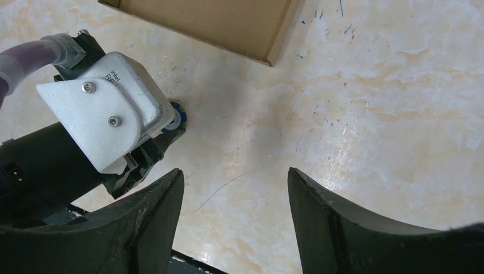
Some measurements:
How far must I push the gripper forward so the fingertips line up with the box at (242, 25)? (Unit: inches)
7 in.
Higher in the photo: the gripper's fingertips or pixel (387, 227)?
The gripper's fingertips.
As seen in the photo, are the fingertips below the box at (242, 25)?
Yes.
